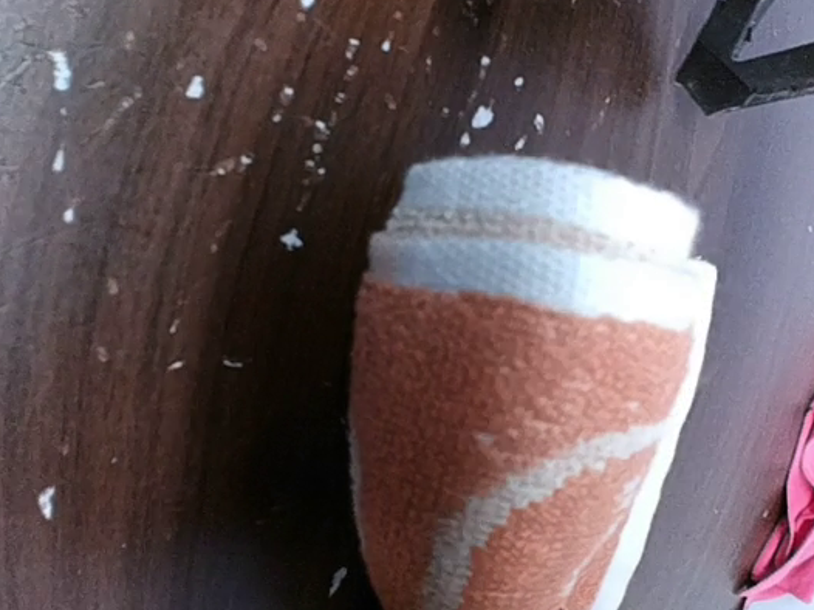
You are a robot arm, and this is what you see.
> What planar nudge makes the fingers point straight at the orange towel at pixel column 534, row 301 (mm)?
right 7, then up 65
